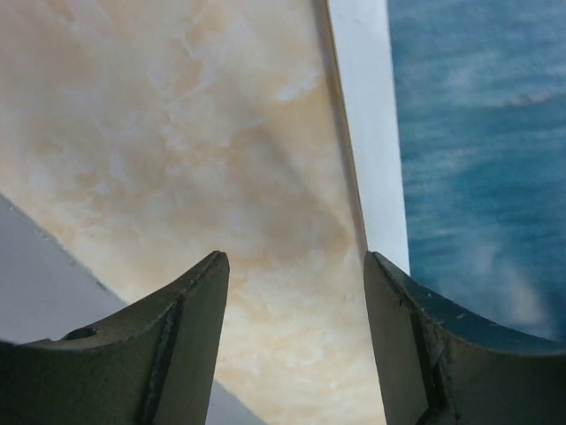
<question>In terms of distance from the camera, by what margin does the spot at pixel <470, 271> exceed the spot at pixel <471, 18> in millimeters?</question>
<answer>53</answer>
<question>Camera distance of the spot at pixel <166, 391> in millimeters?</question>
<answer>81</answer>
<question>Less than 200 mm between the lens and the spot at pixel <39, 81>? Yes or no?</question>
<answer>yes</answer>
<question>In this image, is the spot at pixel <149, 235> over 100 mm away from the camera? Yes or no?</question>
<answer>yes</answer>
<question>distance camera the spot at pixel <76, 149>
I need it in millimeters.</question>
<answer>153</answer>
